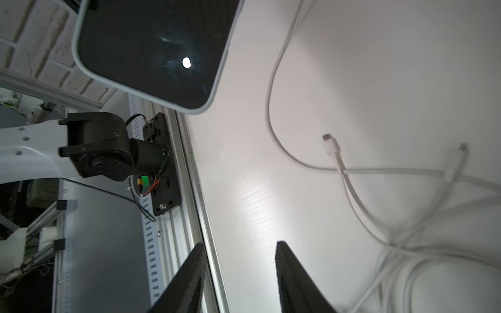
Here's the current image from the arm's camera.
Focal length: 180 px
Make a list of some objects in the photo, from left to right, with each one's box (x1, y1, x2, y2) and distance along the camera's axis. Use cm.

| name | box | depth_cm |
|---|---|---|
| black smartphone | [73, 0, 243, 114] | 9.4 |
| white charging cable | [265, 0, 501, 313] | 17.2 |

